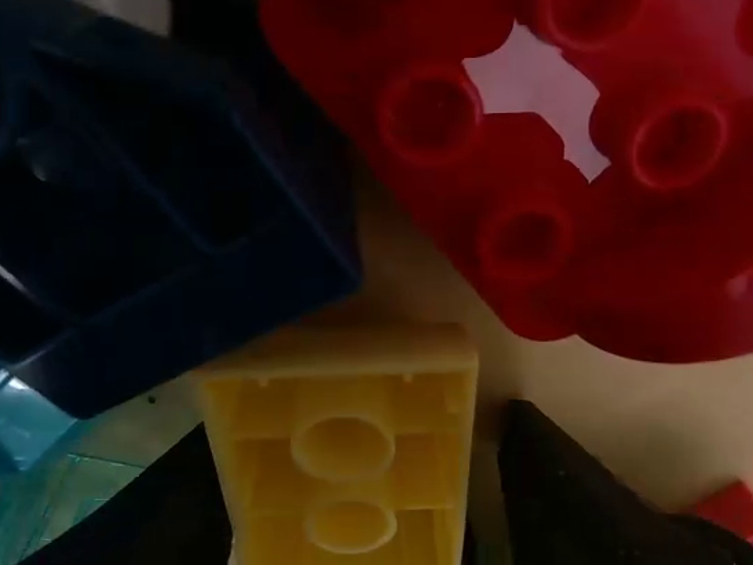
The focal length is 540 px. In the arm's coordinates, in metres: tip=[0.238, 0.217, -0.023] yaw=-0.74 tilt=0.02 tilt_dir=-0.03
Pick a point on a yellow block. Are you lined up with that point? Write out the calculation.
Yellow block: pixel (339, 427)
Spot straight below the gripper: (373, 434)
Error right in the image ≈ -0.005 m
Error up in the image ≈ 0.017 m
Image right, in the arm's axes = (cos(yaw), sin(yaw)) = (cos(-0.74), sin(-0.74)) = (0.738, -0.674)
Image up, in the arm's axes = (-sin(yaw), cos(yaw)) = (0.674, 0.738)
Move = error right × image right + error up × image up = -0.005 × (0.738, -0.674) + 0.017 × (0.674, 0.738) = (0.008, 0.016) m
New position = tip + move = (0.238, 0.217) + (0.008, 0.016) = (0.246, 0.233) m
Distance to move = √(0.008² + 0.016²) = 0.018 m
Lined up (within 0.02 m)? 0.018 < 0.02, so yes
